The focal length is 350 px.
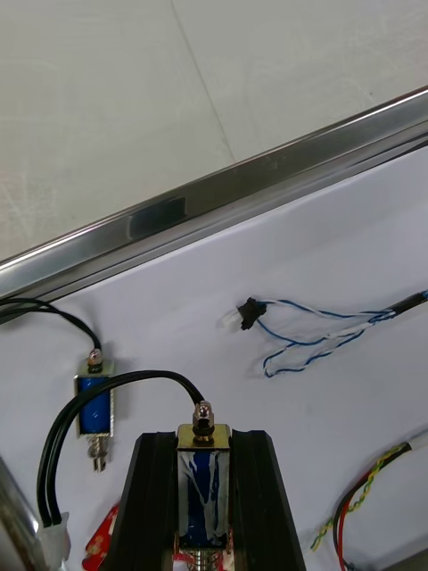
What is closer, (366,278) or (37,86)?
(37,86)

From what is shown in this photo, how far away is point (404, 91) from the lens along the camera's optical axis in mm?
161

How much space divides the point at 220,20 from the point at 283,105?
0.04m

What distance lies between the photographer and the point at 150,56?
0.15 metres

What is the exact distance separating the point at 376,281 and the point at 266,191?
0.261 feet

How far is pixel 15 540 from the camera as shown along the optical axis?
0.16 metres

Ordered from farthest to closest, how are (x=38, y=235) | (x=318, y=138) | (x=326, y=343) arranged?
1. (x=326, y=343)
2. (x=38, y=235)
3. (x=318, y=138)

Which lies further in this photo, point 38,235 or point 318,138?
point 38,235

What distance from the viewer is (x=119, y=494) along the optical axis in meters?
0.17

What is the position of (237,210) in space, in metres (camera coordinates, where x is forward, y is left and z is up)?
(0.152, -0.014, 0.029)

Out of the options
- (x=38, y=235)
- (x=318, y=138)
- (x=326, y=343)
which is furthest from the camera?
(x=326, y=343)

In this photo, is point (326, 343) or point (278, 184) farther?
point (326, 343)

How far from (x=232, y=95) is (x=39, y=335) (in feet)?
0.44

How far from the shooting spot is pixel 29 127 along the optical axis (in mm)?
143

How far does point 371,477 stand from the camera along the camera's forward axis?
183mm

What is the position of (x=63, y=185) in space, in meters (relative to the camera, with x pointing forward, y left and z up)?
(0.147, 0.060, 0.039)

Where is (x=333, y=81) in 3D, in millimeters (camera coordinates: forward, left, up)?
(157, -58, 88)

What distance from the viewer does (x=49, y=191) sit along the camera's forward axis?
147 millimetres

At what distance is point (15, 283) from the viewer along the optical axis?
0.12 meters

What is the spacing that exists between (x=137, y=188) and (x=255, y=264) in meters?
0.06

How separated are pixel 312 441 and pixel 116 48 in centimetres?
20.3

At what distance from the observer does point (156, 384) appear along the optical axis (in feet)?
0.53

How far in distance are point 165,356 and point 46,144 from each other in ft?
0.34
